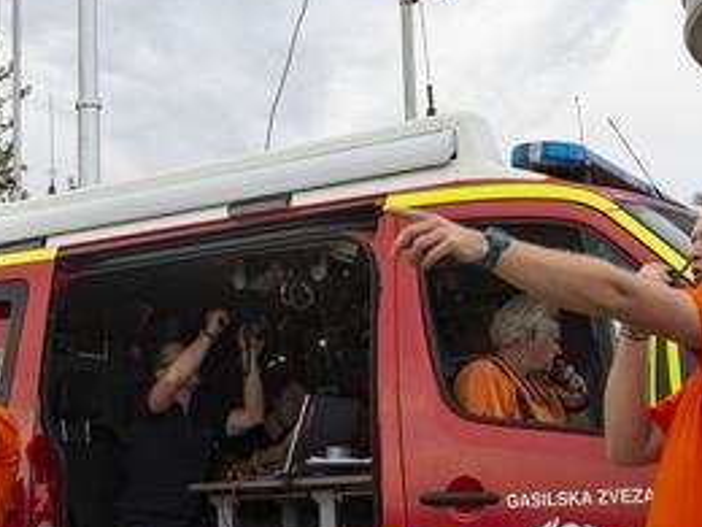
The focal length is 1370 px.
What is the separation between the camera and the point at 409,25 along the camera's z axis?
45.3ft

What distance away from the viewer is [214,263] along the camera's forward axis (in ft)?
20.4

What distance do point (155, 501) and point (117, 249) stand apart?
3.92ft

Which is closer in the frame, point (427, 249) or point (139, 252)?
point (427, 249)

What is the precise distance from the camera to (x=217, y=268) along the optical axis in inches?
254

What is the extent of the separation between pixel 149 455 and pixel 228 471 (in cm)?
46

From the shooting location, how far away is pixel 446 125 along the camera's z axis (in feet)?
16.4

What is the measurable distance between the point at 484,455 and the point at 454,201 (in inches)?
36.0

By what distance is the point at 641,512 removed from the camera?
13.7 ft

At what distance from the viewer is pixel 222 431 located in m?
6.62

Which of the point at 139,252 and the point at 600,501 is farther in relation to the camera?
the point at 139,252

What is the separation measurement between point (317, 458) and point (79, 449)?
1.26m

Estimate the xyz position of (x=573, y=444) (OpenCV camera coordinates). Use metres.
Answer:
(0.69, 0.56, 4.36)

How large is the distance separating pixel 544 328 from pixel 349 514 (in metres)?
1.52

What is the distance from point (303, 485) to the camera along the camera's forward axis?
554 cm

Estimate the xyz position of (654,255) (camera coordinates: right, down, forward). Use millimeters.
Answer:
(975, -29, 4454)

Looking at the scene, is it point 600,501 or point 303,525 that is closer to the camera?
point 600,501

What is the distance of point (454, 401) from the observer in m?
4.68

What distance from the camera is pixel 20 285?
5947 mm

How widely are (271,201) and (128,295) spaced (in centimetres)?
150

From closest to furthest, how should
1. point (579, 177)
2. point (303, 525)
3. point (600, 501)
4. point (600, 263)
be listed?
1. point (600, 263)
2. point (600, 501)
3. point (579, 177)
4. point (303, 525)

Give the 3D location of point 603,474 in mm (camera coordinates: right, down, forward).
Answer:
(769, 640, 4261)

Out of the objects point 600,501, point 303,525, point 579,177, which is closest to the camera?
point 600,501
